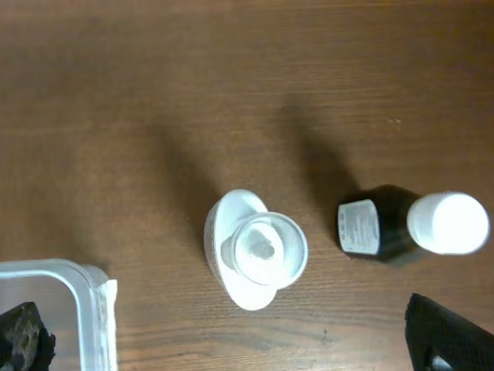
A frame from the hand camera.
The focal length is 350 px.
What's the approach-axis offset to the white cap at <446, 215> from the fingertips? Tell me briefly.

About 8.0cm, forward only.

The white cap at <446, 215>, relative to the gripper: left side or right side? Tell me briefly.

Should be right.

